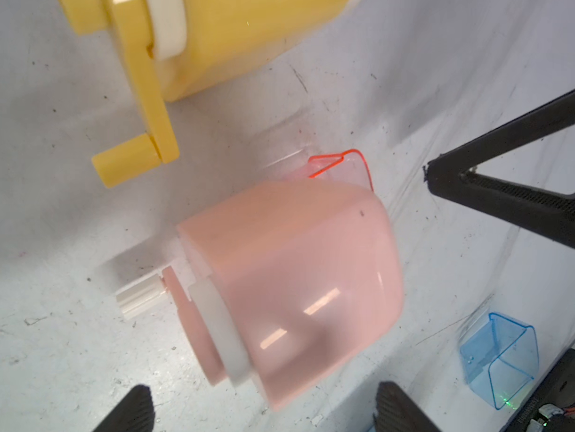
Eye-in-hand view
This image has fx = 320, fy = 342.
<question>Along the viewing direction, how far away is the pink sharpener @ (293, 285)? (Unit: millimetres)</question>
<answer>Estimated at 92 mm.</answer>
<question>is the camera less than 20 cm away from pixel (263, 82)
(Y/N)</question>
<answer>Y.</answer>
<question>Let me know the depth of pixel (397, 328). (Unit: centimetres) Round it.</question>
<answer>I'd say 25 cm.</answer>
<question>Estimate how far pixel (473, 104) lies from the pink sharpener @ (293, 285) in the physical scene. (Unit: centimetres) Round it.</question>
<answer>About 23 cm, straight-line.</answer>
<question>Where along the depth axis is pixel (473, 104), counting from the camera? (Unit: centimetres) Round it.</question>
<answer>About 25 cm.</answer>
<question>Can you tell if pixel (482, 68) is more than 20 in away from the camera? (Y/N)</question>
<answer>N.</answer>
